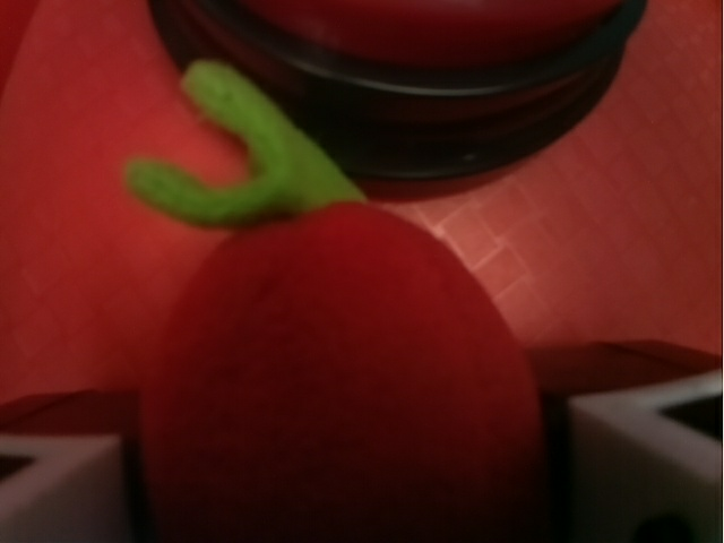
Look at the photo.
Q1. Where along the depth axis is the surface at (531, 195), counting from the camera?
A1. 3 inches

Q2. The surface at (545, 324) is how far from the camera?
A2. 3 inches

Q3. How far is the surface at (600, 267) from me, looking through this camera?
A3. 3 inches

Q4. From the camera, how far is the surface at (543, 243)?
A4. 3 inches

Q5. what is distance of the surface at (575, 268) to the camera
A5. 3 inches

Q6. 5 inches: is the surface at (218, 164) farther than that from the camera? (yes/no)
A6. No

